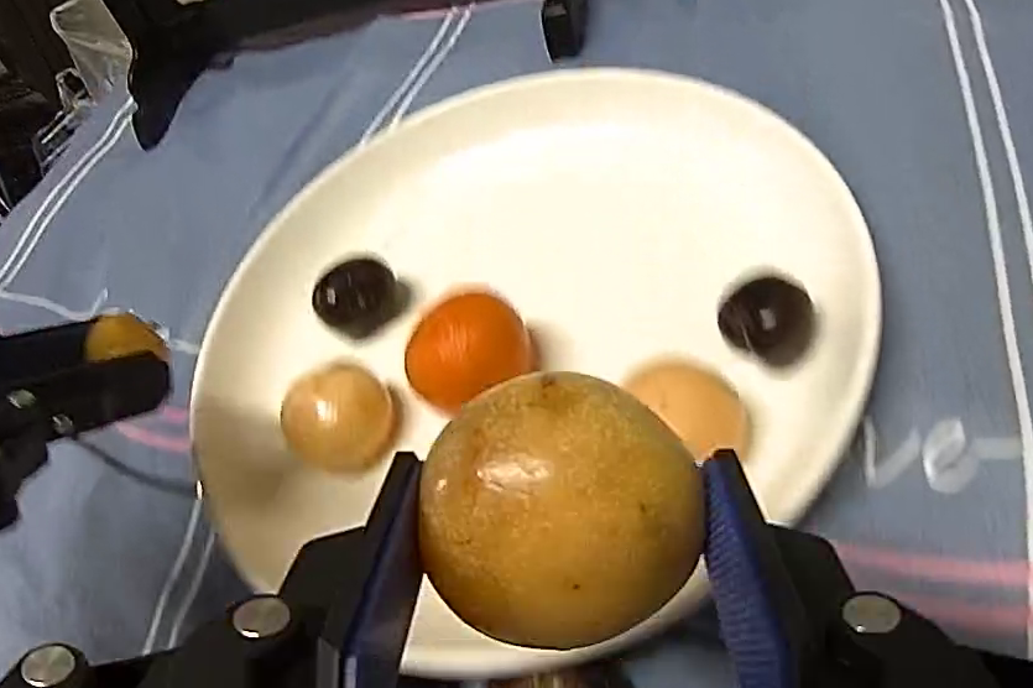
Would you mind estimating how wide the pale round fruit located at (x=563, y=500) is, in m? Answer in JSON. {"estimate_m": 0.042}
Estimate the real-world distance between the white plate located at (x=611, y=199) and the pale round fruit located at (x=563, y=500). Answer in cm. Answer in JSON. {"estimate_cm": 22.5}
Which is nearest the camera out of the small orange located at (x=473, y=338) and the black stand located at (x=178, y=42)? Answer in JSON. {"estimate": "small orange"}
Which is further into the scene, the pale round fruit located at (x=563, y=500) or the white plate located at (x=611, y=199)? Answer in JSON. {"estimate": "white plate"}
